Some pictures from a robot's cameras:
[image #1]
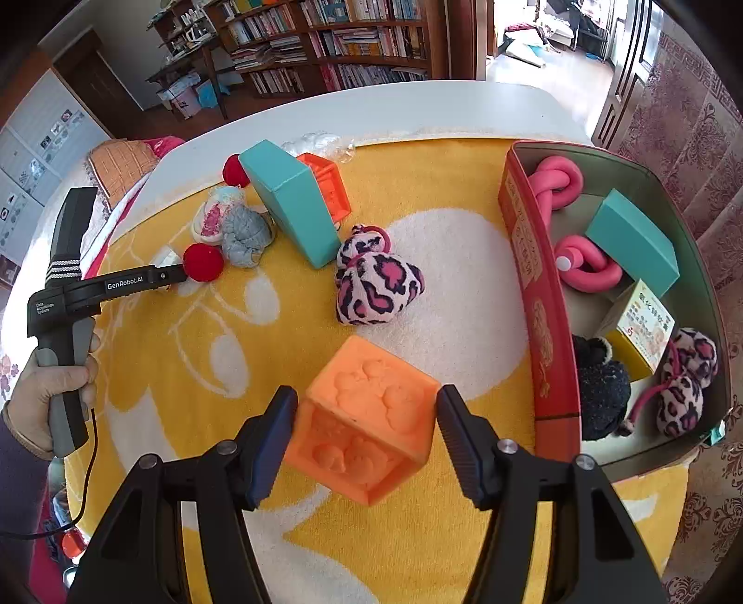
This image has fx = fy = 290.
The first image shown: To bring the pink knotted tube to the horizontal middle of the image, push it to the left.
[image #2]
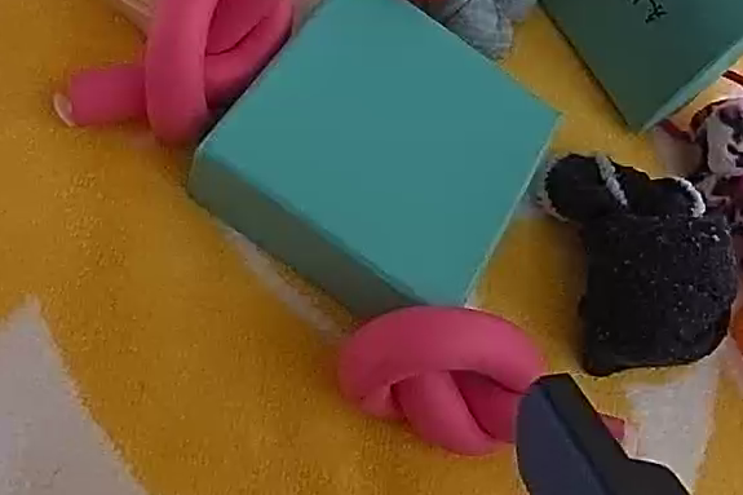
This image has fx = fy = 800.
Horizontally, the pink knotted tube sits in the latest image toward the left.
